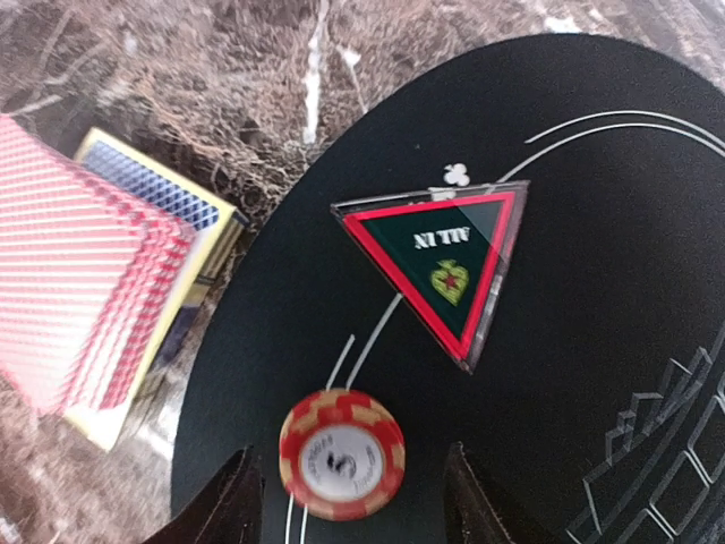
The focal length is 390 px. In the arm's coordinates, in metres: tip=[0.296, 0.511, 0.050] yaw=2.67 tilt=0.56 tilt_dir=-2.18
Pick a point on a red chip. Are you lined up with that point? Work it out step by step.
Red chip: at (341, 455)
Where the gripper would land: (348, 446)
Offset right in the image ≈ -0.003 m
Offset up in the image ≈ -0.004 m
Image right, in the arm's axes = (cos(yaw), sin(yaw)) = (cos(2.67), sin(2.67)) = (-0.891, 0.454)
Image up, in the arm's axes = (-sin(yaw), cos(yaw)) = (-0.454, -0.891)
Move = offset right × image right + offset up × image up = -0.003 × (-0.891, 0.454) + (-0.004) × (-0.454, -0.891) = (0.004, 0.002) m
Target = tip + move = (0.296, 0.511) + (0.004, 0.002) = (0.300, 0.513) m
Length of the move = √(0.004² + 0.002²) = 0.004 m
Lined up (within 0.02 m)? 0.004 < 0.02, so yes
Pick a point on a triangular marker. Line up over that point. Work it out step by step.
Triangular marker: at (442, 266)
Where the gripper would land: (348, 446)
Offset right in the image ≈ 0.032 m
Offset up in the image ≈ 0.057 m
Image right, in the arm's axes = (cos(yaw), sin(yaw)) = (cos(2.67), sin(2.67)) = (-0.891, 0.454)
Image up, in the arm's axes = (-sin(yaw), cos(yaw)) = (-0.454, -0.891)
Move = offset right × image right + offset up × image up = 0.032 × (-0.891, 0.454) + 0.057 × (-0.454, -0.891) = (-0.054, -0.036) m
Target = tip + move = (0.296, 0.511) + (-0.054, -0.036) = (0.242, 0.475) m
Length of the move = √((-0.054)² + (-0.036)²) = 0.065 m
Lined up before moving (within 0.02 m)? 0.065 ≥ 0.02, so no
